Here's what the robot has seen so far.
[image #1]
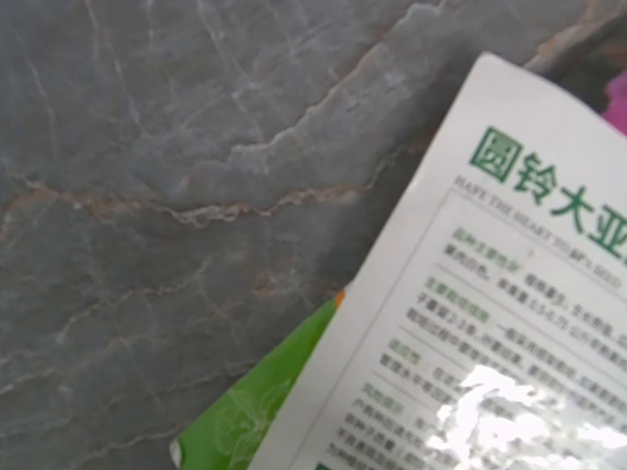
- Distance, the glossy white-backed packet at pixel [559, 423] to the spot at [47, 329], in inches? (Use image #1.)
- around 4.0 inches
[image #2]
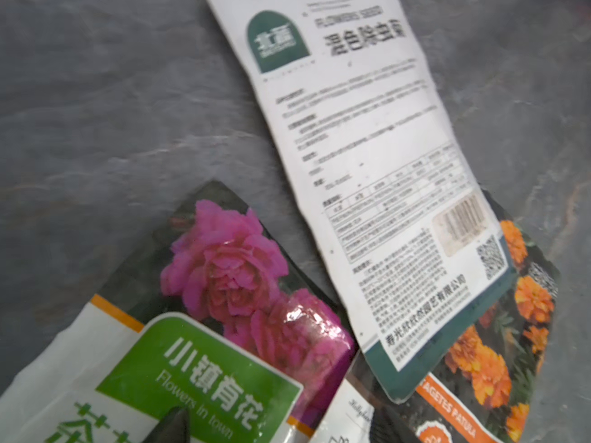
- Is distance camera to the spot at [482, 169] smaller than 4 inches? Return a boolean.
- false
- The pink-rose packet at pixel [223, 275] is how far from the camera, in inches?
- around 4.1 inches
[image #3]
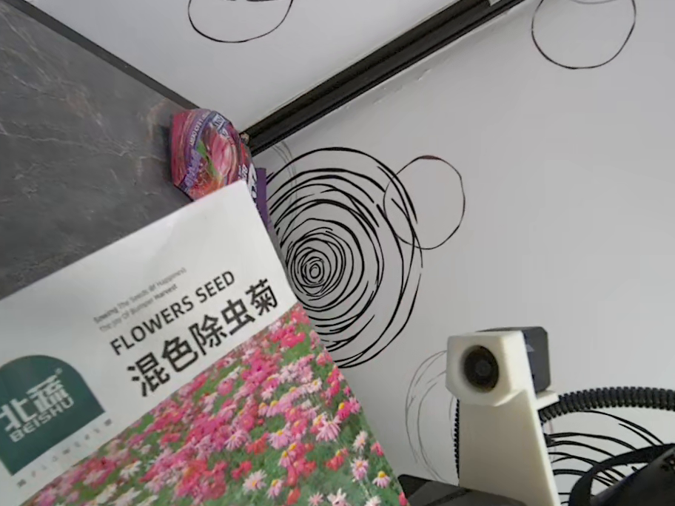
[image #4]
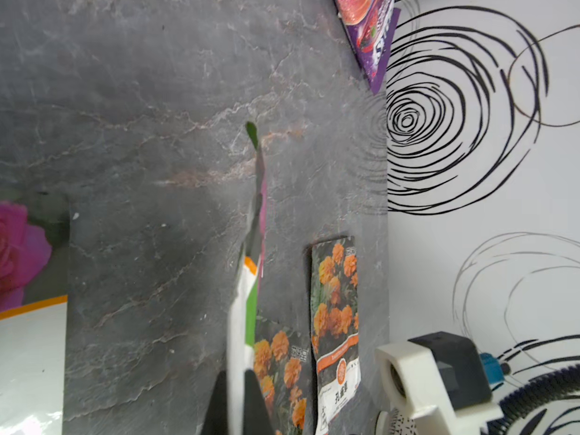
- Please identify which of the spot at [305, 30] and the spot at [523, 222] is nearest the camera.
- the spot at [305, 30]
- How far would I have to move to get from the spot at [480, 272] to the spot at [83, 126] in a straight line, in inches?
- around 21.9 inches
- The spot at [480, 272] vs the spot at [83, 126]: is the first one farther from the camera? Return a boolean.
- true
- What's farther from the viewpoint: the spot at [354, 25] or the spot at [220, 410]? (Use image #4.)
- the spot at [354, 25]
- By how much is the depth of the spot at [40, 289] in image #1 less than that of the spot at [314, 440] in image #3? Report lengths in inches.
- 3.0 inches
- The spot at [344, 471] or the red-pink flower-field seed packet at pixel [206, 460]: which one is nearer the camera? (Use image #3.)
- the red-pink flower-field seed packet at pixel [206, 460]
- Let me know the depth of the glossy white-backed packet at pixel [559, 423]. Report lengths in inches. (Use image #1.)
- around 3.3 inches
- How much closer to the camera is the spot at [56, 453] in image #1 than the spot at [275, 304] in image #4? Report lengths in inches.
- 6.9 inches
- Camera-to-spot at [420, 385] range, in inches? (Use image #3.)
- around 27.5 inches
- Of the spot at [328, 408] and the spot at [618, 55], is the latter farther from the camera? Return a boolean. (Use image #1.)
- true
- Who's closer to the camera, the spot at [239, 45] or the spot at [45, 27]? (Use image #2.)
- the spot at [45, 27]
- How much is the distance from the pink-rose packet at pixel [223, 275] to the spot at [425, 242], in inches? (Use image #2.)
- around 4.0 inches
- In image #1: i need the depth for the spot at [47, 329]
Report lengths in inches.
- around 3.5 inches
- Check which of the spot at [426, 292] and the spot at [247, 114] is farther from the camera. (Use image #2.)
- the spot at [426, 292]
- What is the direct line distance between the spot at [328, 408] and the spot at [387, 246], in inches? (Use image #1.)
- around 1.2 inches
